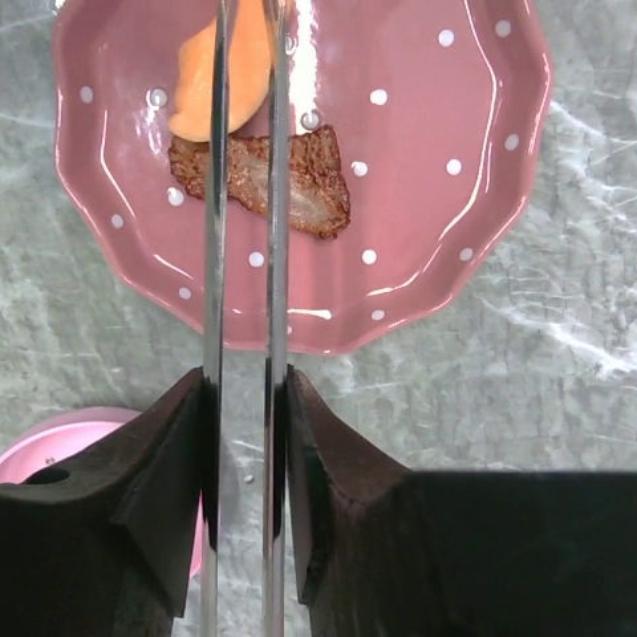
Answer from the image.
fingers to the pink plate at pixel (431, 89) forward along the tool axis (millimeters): 129
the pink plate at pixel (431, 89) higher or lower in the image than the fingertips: higher
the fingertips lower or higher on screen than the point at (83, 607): higher
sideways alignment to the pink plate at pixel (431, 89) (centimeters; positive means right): 7.4
